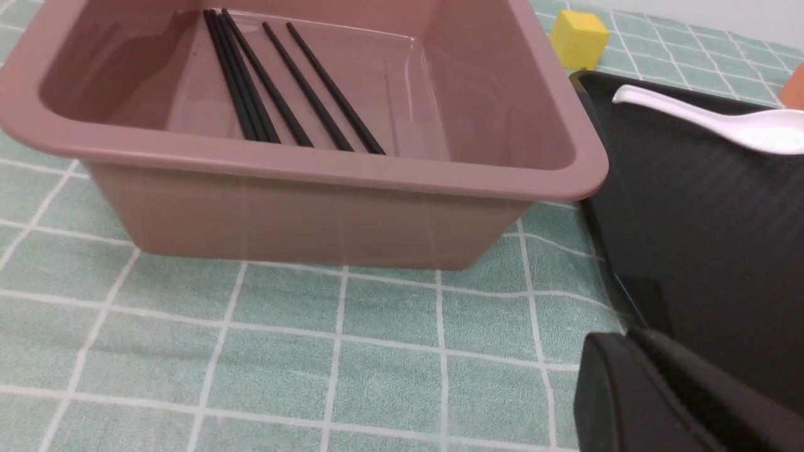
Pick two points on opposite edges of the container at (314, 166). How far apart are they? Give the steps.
True span ≈ 21.6 cm
Edge pixels: (8, 134), (597, 134)
Apparent span = 597 − 8 = 589 px
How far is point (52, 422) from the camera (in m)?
0.196
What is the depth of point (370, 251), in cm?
25.8
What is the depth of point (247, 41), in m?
0.392
